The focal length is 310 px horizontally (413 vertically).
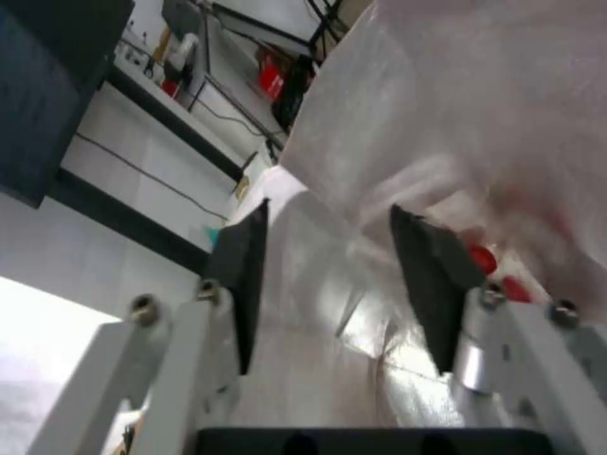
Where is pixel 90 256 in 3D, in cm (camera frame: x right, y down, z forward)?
(-52.3, 5.3, 73.8)

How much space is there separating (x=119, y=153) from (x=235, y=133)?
0.793 meters

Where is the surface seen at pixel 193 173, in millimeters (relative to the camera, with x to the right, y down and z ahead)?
(-455, -165, 1247)

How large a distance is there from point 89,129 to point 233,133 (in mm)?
840

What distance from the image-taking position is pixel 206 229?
113.8cm

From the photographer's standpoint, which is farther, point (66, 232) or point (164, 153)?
point (164, 153)

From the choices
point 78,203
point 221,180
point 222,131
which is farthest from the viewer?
point 222,131

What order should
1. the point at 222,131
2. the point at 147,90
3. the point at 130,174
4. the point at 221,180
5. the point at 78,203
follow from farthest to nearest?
the point at 222,131
the point at 221,180
the point at 147,90
the point at 130,174
the point at 78,203

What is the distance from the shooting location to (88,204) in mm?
681

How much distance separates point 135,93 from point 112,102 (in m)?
0.079

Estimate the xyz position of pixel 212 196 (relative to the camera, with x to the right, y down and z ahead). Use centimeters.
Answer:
(-38.6, -9.7, 127.6)

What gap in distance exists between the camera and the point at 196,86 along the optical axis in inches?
61.06

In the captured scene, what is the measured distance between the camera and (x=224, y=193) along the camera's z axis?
4.454ft

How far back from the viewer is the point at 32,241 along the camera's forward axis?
65.3 centimetres

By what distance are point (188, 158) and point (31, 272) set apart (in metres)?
0.712

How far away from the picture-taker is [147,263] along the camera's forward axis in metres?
0.862

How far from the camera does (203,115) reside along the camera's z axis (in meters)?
1.574

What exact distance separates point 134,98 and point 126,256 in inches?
19.81

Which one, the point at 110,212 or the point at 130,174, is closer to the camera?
the point at 110,212

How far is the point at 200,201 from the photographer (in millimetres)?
1194

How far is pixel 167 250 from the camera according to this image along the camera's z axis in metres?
0.804

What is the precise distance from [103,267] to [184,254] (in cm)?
19.0
